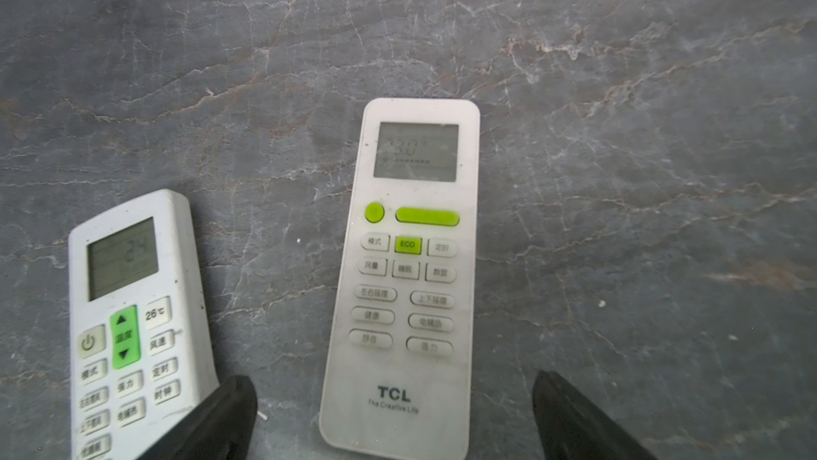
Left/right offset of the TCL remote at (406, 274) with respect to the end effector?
right: 7 mm
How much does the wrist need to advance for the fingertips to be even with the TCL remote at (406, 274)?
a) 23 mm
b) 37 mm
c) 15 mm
b
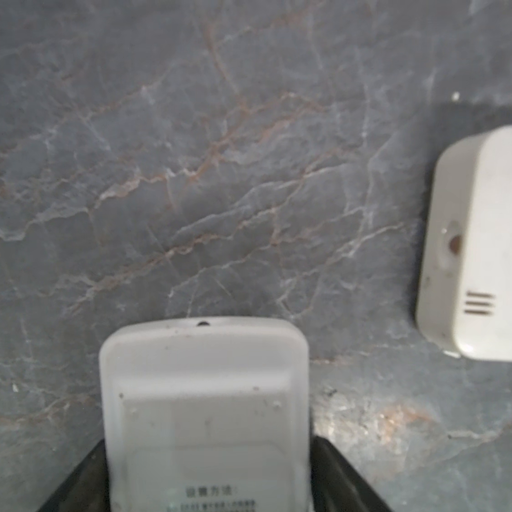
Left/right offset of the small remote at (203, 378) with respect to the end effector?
left: 2 mm
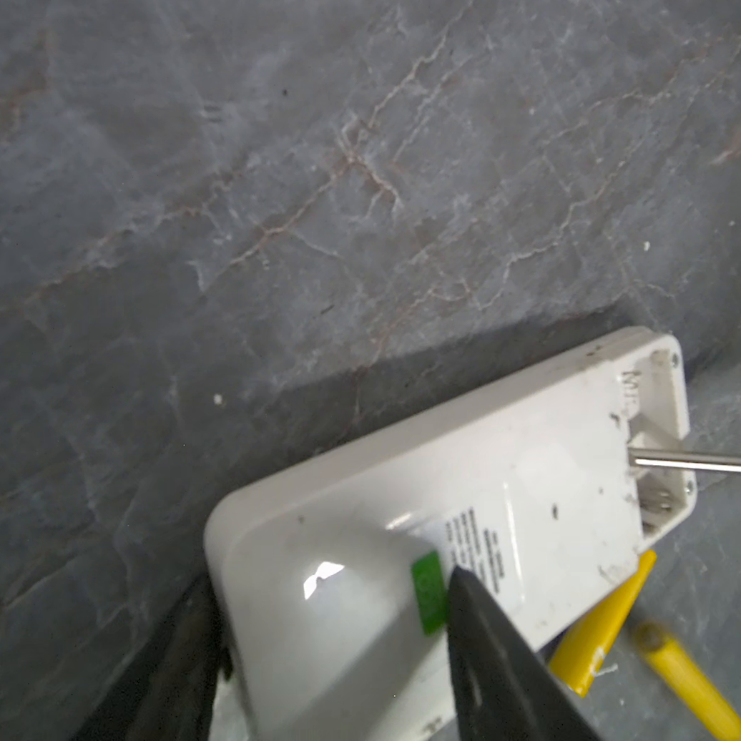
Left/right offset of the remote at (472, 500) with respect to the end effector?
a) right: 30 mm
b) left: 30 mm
a
